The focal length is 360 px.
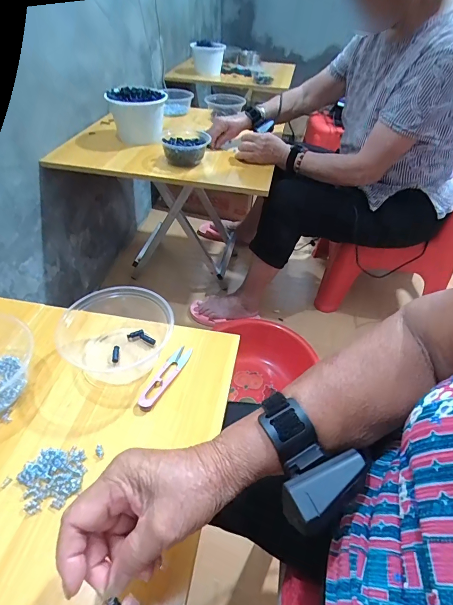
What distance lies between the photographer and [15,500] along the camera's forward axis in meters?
0.344

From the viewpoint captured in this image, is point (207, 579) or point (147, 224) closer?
point (207, 579)

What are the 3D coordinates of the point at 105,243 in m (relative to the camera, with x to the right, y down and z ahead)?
(-0.431, -0.211, 1.276)

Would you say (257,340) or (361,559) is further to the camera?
(257,340)

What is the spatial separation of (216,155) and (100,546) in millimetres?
898

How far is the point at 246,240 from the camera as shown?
5.175 feet

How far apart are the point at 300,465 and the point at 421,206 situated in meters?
0.871

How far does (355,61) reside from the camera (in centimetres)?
90.7

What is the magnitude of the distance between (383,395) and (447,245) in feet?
3.164

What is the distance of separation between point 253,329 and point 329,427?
2.590 ft

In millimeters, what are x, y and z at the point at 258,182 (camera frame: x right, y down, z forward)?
(88, -326, 978)

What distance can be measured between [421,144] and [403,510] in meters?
0.862

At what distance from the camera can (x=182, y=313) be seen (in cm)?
124.2

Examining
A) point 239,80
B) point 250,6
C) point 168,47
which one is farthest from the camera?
point 250,6

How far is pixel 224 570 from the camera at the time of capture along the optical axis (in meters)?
0.725

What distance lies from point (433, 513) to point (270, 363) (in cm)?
88.6

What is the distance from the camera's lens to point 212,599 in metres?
0.682

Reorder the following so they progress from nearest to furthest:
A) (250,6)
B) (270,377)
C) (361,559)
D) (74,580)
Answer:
1. (74,580)
2. (361,559)
3. (270,377)
4. (250,6)

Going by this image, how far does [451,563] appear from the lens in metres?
0.177

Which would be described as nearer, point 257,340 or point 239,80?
point 257,340

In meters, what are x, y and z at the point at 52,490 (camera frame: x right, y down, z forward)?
(-0.169, 0.183, 0.350)

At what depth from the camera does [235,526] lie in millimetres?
409

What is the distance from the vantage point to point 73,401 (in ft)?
1.385
